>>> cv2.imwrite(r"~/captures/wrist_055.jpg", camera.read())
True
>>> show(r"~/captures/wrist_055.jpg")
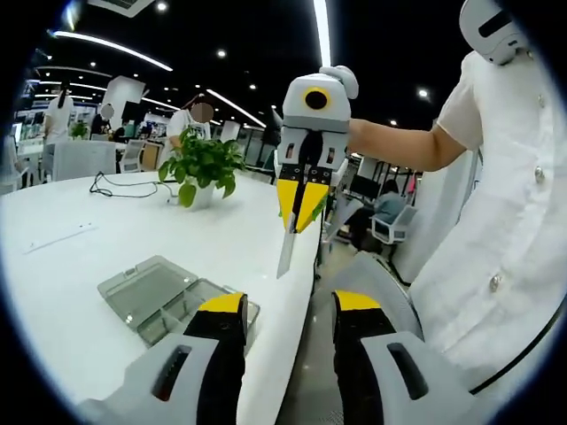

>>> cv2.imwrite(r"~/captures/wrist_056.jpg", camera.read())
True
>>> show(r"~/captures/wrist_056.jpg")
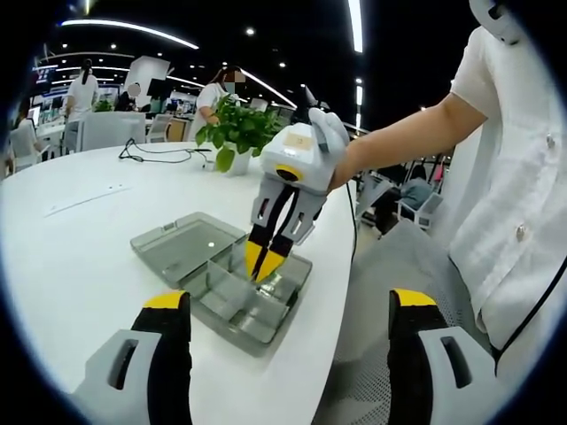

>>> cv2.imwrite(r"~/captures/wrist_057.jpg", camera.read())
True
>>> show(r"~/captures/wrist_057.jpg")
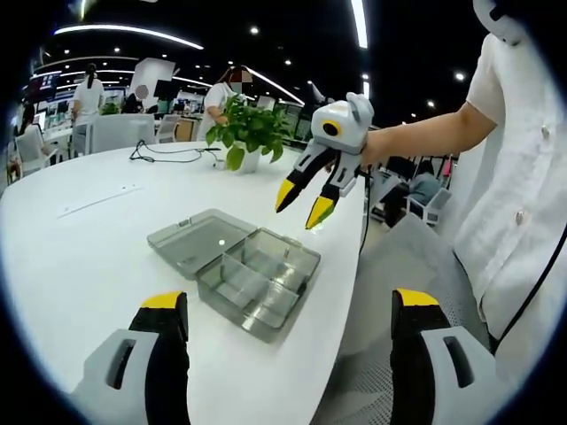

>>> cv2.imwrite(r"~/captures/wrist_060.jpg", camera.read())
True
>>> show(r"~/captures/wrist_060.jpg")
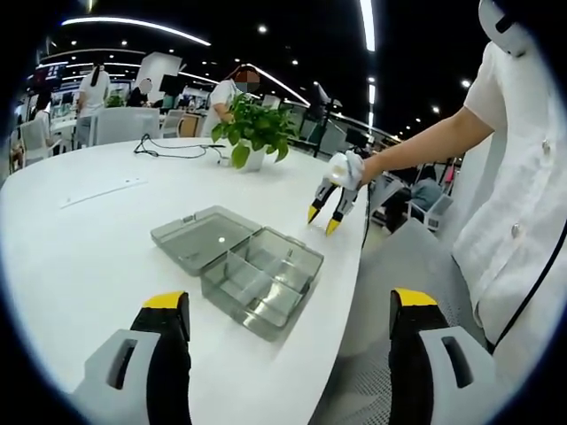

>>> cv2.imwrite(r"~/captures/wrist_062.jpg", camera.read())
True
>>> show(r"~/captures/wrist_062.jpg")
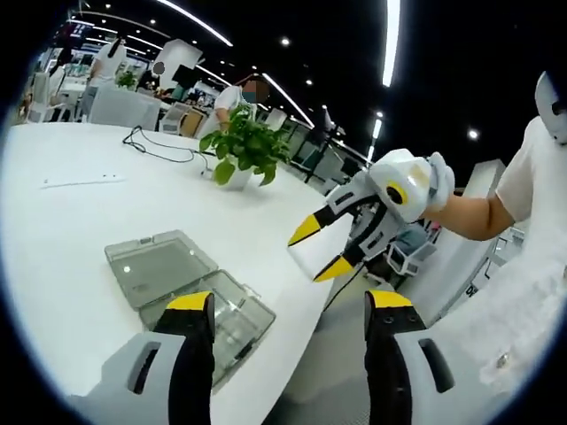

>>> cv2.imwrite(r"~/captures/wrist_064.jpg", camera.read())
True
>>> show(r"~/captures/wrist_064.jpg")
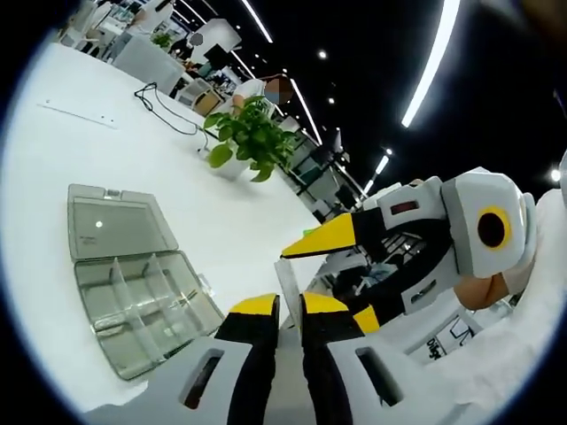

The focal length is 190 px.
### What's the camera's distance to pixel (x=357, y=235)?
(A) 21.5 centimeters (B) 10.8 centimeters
B

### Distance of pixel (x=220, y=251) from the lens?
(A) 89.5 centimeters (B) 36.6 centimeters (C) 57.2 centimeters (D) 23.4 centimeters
B

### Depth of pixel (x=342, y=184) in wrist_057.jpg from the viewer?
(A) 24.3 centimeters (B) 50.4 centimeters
A

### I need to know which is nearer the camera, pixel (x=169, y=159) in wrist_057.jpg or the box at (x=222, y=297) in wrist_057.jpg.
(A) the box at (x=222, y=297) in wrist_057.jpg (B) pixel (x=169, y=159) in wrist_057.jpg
A

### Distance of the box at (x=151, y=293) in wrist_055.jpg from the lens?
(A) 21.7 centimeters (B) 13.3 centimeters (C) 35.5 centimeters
A

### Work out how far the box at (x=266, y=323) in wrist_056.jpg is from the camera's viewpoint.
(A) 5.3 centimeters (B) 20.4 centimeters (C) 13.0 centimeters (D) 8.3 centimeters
B

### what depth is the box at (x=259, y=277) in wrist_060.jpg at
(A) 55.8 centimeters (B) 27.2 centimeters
B

